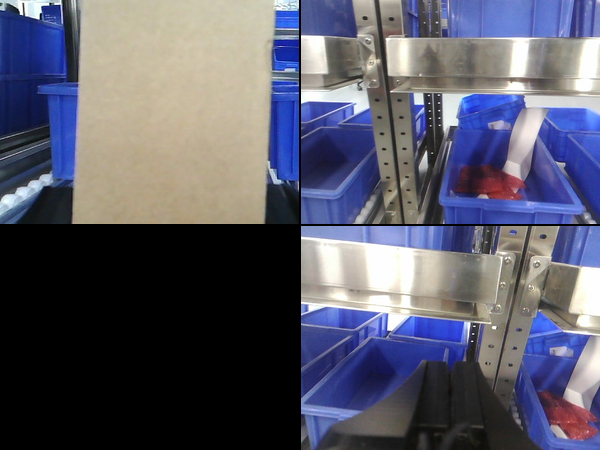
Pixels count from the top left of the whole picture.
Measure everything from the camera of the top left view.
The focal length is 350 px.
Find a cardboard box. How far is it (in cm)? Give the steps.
Location: (172, 124)
Edge pixels: (78, 119), (268, 127)
Span in the image = sqrt((268 - 78)**2 + (127 - 119)**2) = 190 px
Real span ~ 4.7 cm
Depth = focal length * real span / span in the image = 350 * 4.7 / 190 = 8.7 cm
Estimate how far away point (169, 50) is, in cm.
8.5
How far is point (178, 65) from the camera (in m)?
0.085
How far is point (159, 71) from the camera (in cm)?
8.5
